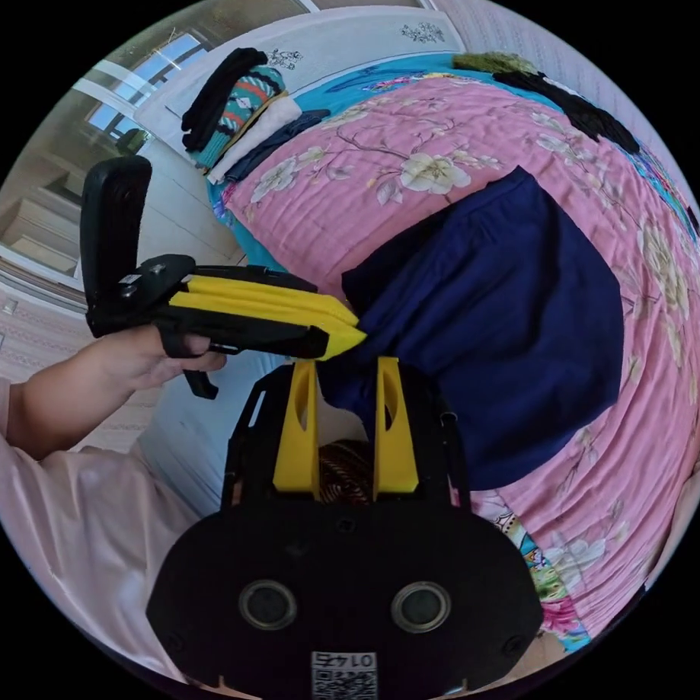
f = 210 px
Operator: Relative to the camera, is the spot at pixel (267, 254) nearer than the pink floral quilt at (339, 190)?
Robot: No.
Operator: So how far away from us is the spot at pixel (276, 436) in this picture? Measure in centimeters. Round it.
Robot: 7 cm.
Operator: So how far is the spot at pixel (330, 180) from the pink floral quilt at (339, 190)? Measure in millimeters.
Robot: 40 mm.
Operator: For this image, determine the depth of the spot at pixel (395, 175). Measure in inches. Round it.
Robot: 10 in.
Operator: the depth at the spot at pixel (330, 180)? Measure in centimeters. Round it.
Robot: 30 cm.
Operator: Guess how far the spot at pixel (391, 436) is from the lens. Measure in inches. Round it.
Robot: 3 in.
